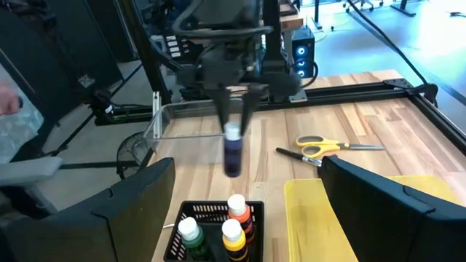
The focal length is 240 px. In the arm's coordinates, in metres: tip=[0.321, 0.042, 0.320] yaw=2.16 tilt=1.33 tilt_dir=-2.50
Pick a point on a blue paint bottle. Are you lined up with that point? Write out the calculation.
Blue paint bottle: pixel (232, 154)
Going straight down, the gripper lands: below the picture
Error right in the picture ≈ -0.045 m
Error up in the picture ≈ 0.213 m
Picture right, in the arm's axes = (cos(yaw), sin(yaw)) = (cos(2.16), sin(2.16)) = (-0.556, 0.831)
Picture up, in the arm's axes = (-sin(yaw), cos(yaw)) = (-0.831, -0.556)
Move = error right × picture right + error up × picture up = -0.045 × (-0.556, 0.831) + 0.213 × (-0.831, -0.556) = (-0.152, -0.156) m
Goal = tip + move = (0.321, 0.042) + (-0.152, -0.156) = (0.169, -0.114) m
Distance to move = √((-0.152)² + (-0.156)²) = 0.218 m
Lined up (within 0.02 m)? 0.218 ≥ 0.02, so no
